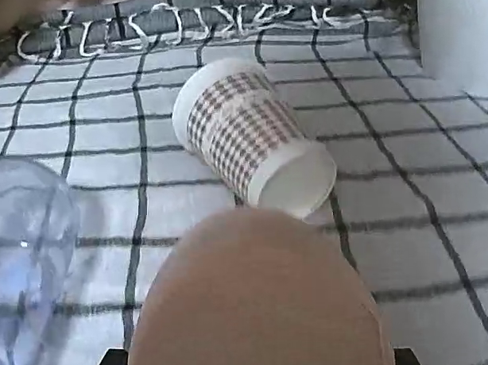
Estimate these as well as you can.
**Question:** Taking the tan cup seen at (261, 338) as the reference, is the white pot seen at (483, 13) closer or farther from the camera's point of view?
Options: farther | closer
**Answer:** farther

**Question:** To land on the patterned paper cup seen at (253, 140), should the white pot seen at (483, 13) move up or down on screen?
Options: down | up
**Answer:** down

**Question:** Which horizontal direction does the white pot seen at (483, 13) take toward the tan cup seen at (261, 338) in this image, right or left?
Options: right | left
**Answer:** left

